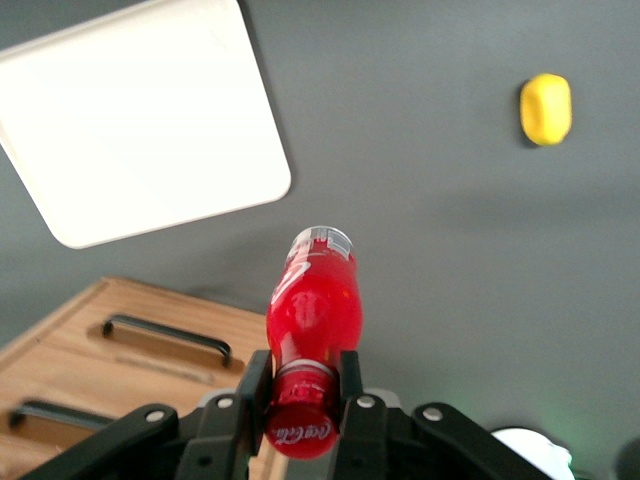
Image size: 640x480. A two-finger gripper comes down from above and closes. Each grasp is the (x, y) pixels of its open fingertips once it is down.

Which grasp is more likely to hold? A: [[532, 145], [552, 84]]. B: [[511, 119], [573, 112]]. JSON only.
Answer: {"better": "B", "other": "finger_hits_object"}

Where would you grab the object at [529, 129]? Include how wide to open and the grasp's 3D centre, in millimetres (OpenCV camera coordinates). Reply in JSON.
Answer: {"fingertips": [[509, 125], [574, 98]], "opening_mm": 76, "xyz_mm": [260, -154, 458]}

